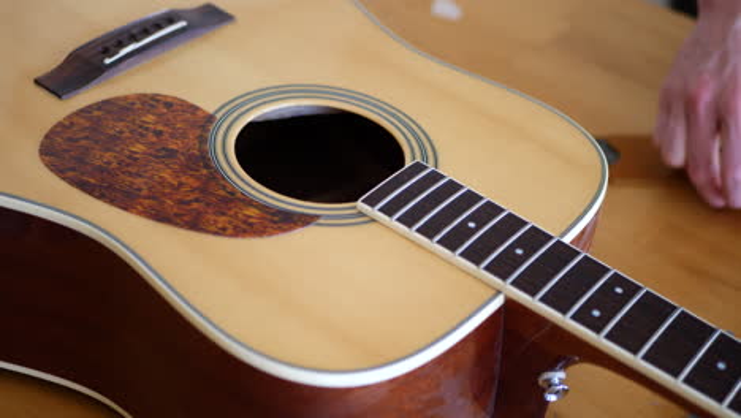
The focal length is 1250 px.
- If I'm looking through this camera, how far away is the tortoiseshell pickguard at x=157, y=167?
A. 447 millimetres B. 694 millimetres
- B
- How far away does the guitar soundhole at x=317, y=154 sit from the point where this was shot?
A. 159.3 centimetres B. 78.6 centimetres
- B
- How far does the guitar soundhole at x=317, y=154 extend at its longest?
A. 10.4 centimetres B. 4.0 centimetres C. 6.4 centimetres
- A
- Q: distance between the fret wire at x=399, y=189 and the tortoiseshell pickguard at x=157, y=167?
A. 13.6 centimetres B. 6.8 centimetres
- A
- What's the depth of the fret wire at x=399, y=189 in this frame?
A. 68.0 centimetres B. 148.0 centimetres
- A
